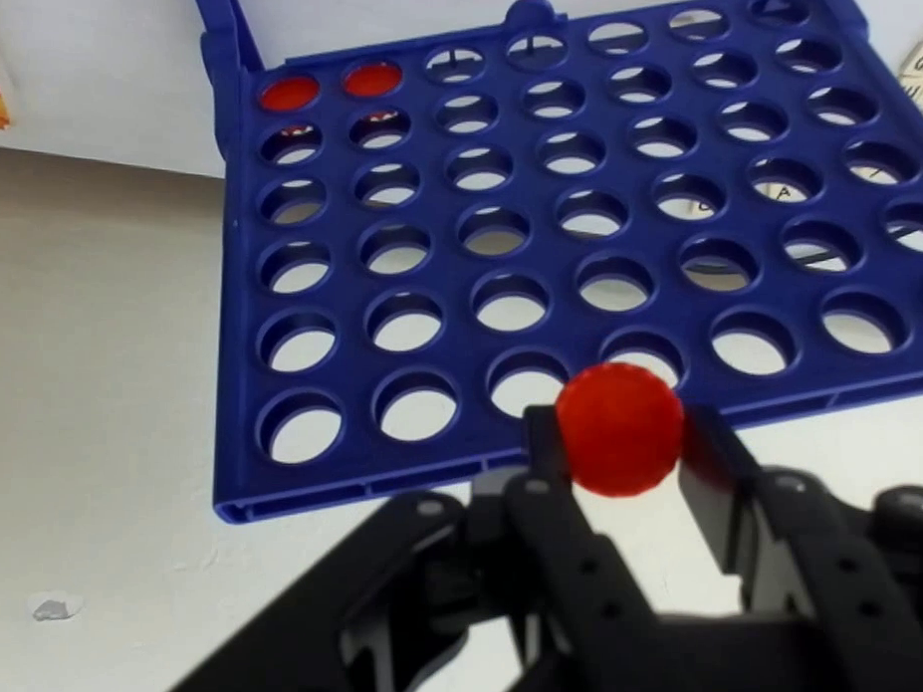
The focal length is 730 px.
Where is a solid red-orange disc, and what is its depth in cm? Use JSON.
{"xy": [620, 429], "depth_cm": 16.0}
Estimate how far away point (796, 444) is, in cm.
57.1
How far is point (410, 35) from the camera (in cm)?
35.7
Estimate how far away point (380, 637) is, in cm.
9.9
